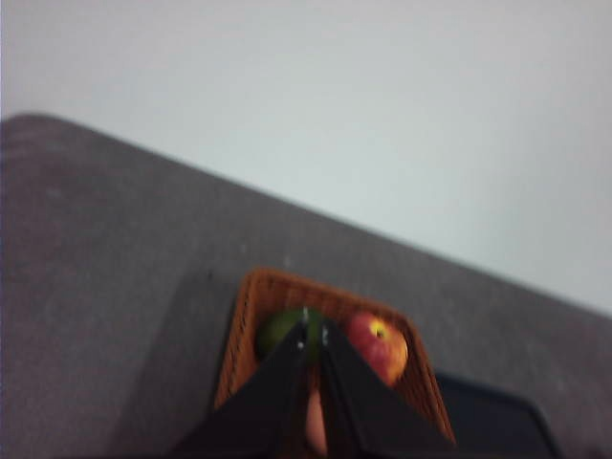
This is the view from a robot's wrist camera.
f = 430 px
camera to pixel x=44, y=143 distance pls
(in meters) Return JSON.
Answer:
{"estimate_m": 0.616}
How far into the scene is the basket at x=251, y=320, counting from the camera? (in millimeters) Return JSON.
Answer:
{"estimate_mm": 391}
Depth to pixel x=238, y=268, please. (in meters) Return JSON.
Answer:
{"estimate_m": 0.551}
